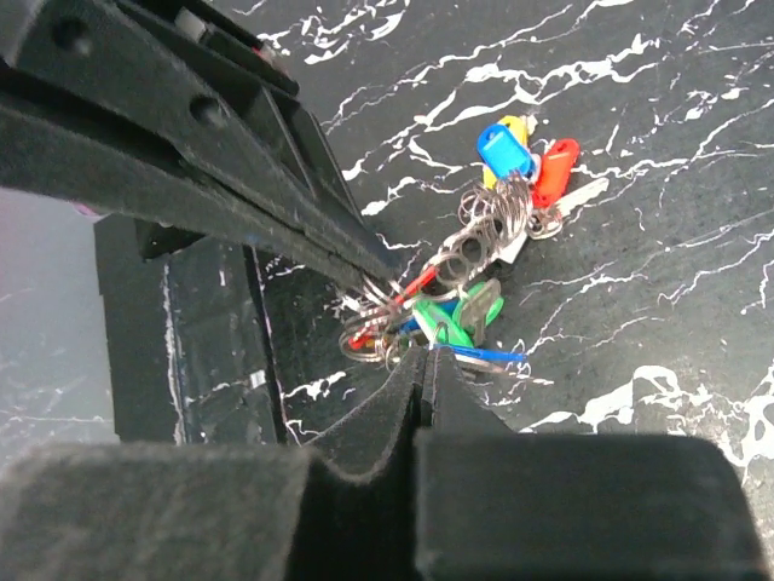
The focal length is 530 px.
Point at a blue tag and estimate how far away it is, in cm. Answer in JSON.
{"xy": [502, 151], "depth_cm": 28.6}
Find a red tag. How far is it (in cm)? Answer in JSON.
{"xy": [559, 157], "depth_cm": 28.7}
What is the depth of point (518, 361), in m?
0.28
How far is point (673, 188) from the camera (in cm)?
28.1
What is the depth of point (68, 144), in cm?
12.9
